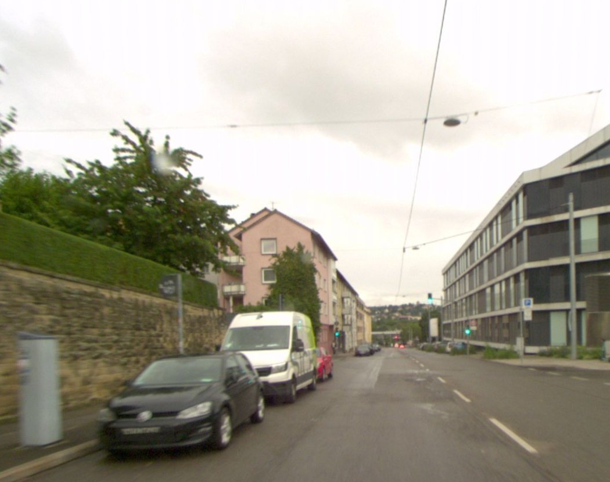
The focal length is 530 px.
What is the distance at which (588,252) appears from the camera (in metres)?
39.4

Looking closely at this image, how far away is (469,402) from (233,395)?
795 cm

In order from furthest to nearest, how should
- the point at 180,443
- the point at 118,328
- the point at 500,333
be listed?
the point at 500,333, the point at 118,328, the point at 180,443

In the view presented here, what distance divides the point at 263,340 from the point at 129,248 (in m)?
9.41

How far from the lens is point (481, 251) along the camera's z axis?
68.0 meters

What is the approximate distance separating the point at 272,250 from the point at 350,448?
45.4 meters

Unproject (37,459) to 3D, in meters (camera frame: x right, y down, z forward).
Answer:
(-3.73, 3.12, 7.67)

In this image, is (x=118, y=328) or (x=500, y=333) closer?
(x=118, y=328)

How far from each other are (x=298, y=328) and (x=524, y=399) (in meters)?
6.93

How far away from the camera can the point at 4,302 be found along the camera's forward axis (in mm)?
11482

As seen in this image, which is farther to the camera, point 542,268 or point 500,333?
point 500,333

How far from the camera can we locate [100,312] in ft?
48.7

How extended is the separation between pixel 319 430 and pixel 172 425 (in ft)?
11.5

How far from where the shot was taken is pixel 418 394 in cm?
1639

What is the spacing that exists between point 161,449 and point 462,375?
2080 cm

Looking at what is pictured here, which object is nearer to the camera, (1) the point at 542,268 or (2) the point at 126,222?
(2) the point at 126,222

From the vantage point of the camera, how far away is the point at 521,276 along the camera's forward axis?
45767mm

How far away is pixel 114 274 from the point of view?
16.4m

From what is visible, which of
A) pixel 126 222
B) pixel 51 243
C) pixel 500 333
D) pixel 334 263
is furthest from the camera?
pixel 334 263

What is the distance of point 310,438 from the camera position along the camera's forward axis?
9.00 meters

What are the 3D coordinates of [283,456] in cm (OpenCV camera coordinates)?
(-30, 318, 751)

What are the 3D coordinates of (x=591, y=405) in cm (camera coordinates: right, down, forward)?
(751, 420, 1235)

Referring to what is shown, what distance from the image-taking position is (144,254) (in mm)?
21792
